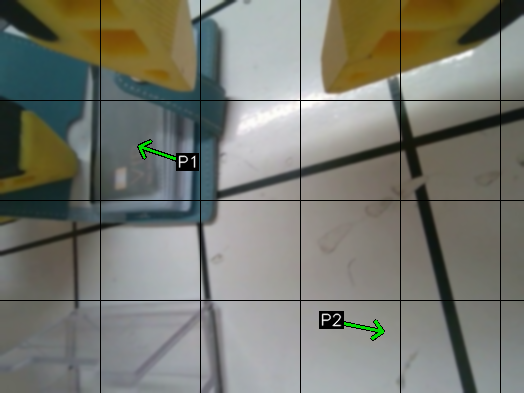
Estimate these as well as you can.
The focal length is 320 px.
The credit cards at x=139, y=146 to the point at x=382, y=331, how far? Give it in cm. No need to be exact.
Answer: The 3D distance between the credit cards at x=139, y=146 and the point at x=382, y=331 comes to 14 cm.
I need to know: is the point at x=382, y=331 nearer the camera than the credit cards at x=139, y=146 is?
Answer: Yep
